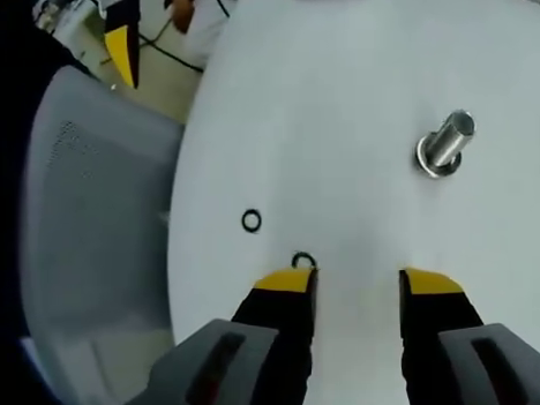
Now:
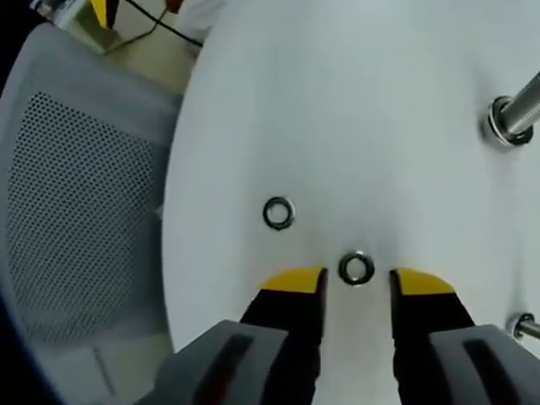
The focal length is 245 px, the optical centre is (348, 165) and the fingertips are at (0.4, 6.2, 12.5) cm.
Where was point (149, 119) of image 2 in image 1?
[156, 144]
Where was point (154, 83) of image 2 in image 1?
[161, 114]
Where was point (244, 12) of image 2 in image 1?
[235, 48]
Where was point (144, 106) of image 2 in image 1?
[153, 134]
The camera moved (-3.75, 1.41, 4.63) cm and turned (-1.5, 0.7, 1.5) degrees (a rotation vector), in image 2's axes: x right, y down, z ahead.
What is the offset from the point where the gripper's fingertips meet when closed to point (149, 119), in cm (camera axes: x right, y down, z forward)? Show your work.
In image 1: (156, 144)
Lens distortion: too large to triangulate
Depth ≈ 14.4 cm
Right of the camera ≈ -15.7 cm
Down from the camera ≈ -3.6 cm
From the fingertips = (right, down, depth) - fingertips = (-15.7, -3.6, 14.4) - (0.4, 6.2, 12.5) = (-16.1, -9.8, 1.9) cm
If I closed now, would that point be between the fingertips? no
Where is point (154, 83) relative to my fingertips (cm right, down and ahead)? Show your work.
In image 1: (161, 114)
Lens distortion: too large to triangulate
Depth ≈ 14.6 cm
Right of the camera ≈ -15.9 cm
Down from the camera ≈ -6.7 cm
From the fingertips = (right, down, depth) - fingertips = (-15.9, -6.7, 14.6) - (0.4, 6.2, 12.5) = (-16.3, -12.9, 2.1) cm
If I closed now, would that point be between the fingertips? no
